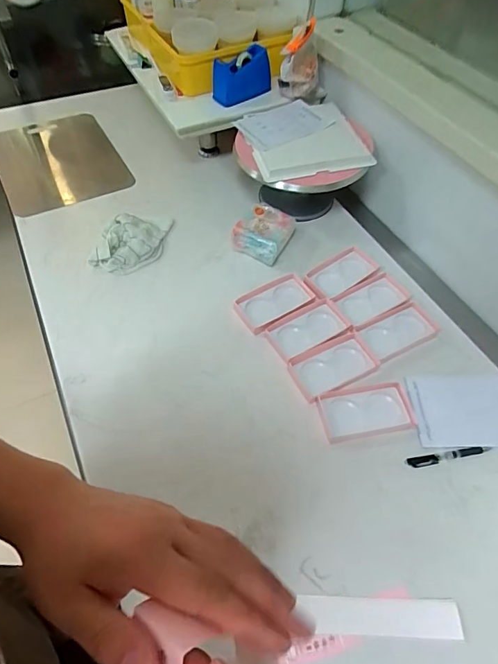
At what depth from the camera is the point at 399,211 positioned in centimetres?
102.5

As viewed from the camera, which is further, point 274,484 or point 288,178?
point 288,178

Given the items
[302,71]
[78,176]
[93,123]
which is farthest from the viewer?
[78,176]

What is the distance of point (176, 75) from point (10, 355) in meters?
1.621

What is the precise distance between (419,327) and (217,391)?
15.87 inches

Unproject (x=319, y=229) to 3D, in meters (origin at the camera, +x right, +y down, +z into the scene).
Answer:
(0.163, -0.239, 0.974)

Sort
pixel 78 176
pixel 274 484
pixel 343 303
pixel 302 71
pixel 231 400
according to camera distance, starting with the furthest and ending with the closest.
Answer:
pixel 78 176
pixel 302 71
pixel 343 303
pixel 231 400
pixel 274 484

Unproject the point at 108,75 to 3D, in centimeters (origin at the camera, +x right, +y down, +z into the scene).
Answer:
(-70.7, -129.1, 209.2)

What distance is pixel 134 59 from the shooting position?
1083mm

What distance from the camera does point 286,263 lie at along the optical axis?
2.968ft

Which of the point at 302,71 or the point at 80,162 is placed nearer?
the point at 302,71

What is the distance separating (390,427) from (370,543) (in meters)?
0.184

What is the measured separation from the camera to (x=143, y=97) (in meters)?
1.225

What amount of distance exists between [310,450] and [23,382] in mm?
1816

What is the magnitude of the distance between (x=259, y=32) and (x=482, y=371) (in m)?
0.892

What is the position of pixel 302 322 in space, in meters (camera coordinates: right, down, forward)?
(0.102, -0.018, 0.799)

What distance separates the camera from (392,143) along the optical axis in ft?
3.214

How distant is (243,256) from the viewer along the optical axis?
897 mm

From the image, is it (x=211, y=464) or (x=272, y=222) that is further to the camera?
(x=272, y=222)

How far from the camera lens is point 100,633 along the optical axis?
0.207 metres

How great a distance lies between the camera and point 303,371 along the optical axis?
2.407ft

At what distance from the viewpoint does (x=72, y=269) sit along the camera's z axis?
2.873 ft

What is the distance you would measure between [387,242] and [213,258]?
47.8 cm
